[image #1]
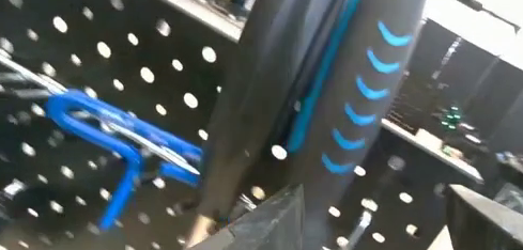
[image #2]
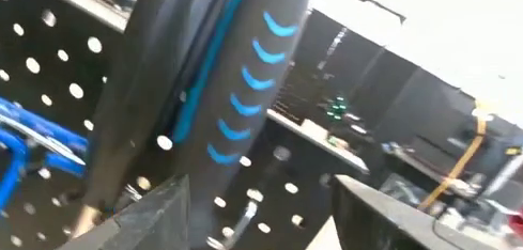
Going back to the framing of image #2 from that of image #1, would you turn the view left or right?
right
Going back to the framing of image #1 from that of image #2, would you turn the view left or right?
left
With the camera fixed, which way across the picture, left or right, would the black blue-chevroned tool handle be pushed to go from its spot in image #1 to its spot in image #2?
left
